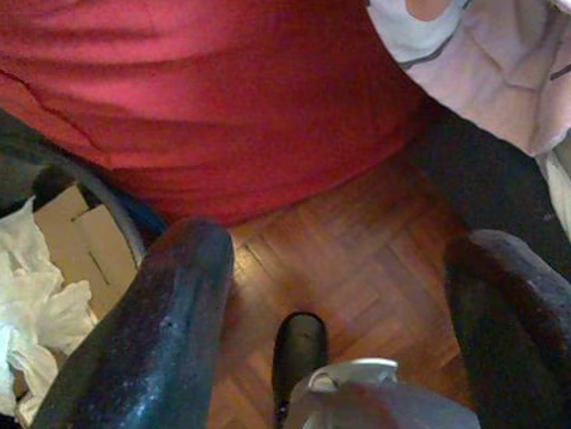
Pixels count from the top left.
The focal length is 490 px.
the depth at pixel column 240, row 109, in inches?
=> 14.4
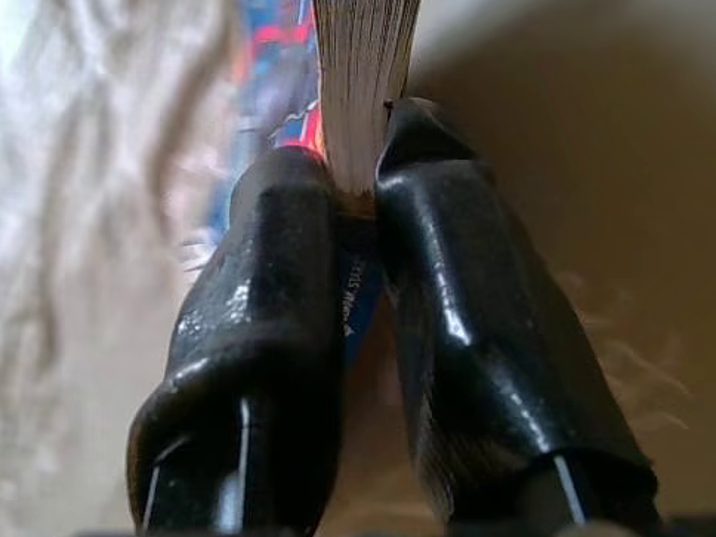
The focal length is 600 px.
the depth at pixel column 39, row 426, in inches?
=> 16.0
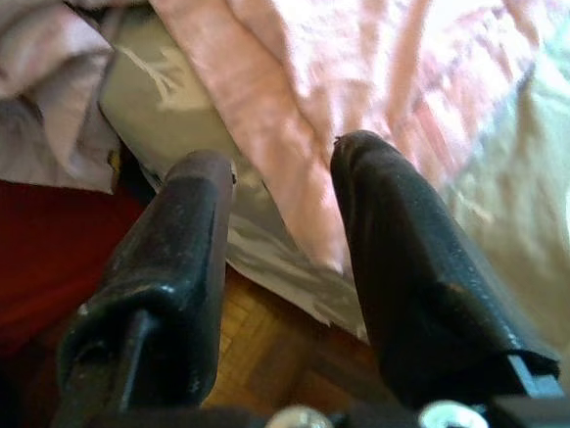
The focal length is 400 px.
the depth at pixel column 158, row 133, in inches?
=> 12.0
